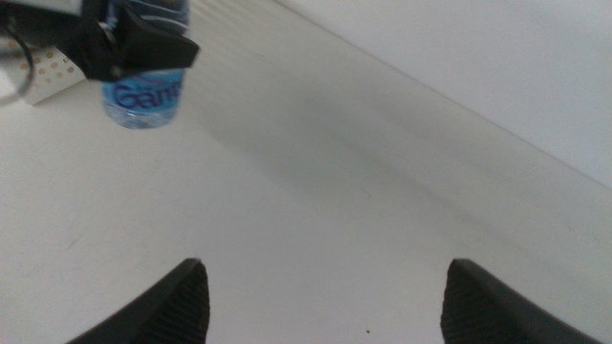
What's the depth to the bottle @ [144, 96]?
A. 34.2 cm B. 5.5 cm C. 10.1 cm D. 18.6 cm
A
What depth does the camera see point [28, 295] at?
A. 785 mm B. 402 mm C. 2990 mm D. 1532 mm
B
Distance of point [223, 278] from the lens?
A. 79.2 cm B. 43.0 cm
B
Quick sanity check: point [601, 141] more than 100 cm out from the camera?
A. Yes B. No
B
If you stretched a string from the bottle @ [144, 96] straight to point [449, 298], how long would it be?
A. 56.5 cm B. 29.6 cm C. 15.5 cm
B
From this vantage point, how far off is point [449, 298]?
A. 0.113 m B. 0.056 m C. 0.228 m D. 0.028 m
A
